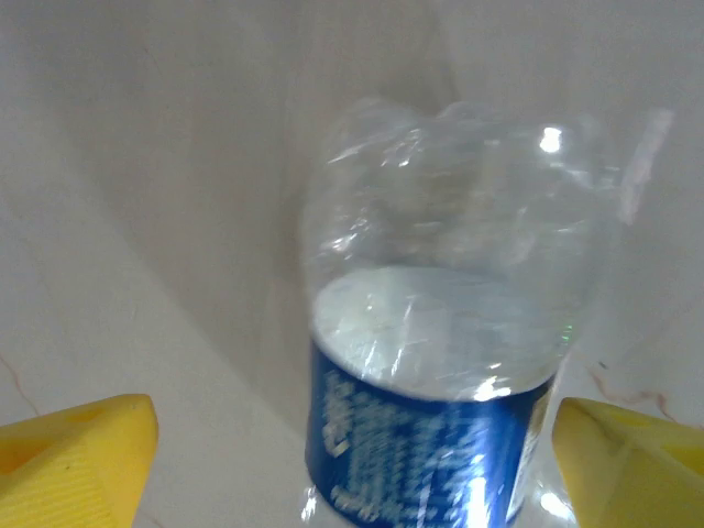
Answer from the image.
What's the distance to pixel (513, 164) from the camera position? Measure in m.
0.115 meters
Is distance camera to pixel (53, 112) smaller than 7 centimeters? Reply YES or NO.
NO
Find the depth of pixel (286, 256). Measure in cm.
13.4 centimeters
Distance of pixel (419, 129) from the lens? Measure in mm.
116 millimeters
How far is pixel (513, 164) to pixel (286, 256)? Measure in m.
0.070 meters
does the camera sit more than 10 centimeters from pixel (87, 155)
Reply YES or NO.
YES
